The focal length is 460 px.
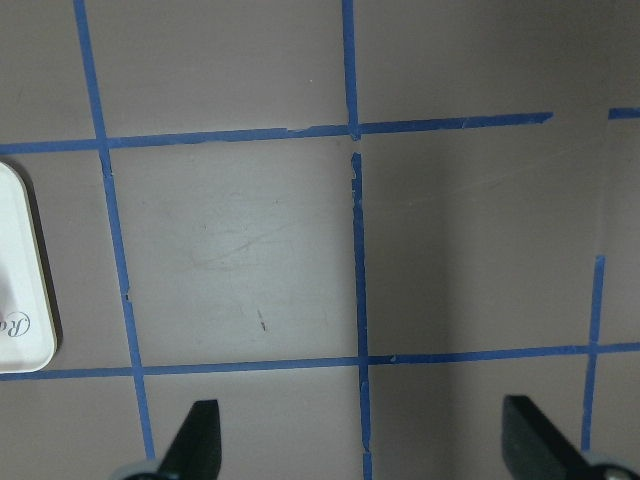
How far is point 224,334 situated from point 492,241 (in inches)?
11.41

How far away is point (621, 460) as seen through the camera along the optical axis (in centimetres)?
51.6

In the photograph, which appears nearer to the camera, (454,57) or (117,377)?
(454,57)

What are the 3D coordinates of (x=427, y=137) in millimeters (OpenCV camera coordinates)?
(99, -99, 438)

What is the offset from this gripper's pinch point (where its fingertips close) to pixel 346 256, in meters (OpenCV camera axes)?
(0.011, -0.043, 0.306)

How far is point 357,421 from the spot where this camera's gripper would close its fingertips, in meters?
0.376

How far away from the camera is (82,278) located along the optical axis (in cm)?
47.4

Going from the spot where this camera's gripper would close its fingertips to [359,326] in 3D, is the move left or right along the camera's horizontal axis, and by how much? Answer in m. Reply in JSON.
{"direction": "right", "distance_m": 0.026}

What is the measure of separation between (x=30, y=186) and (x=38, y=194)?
1.0 cm

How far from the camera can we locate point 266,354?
1.612ft

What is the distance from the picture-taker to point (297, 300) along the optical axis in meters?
0.477

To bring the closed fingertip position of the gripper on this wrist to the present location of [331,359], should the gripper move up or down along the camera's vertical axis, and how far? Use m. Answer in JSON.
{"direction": "down", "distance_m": 0.067}

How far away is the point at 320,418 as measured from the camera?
1.668 feet

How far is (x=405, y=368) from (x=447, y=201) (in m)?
0.182

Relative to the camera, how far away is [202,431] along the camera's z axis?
0.414ft

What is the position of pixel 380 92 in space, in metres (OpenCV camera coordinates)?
(0.053, -0.138, 0.429)

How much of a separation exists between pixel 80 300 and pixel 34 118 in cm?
18.4

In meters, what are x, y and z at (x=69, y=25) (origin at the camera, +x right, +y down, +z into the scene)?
(-0.229, -0.196, 0.418)

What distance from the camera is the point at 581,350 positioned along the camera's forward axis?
486 millimetres

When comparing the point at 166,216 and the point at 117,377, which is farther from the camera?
the point at 117,377

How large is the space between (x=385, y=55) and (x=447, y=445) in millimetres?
414

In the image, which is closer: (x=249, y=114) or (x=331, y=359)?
(x=249, y=114)

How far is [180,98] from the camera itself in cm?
43.2

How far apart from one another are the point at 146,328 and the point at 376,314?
9.49 inches

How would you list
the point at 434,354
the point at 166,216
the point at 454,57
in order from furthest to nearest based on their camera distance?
the point at 434,354
the point at 166,216
the point at 454,57

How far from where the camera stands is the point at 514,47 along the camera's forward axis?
41.9cm

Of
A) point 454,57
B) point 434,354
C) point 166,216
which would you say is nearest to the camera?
point 454,57
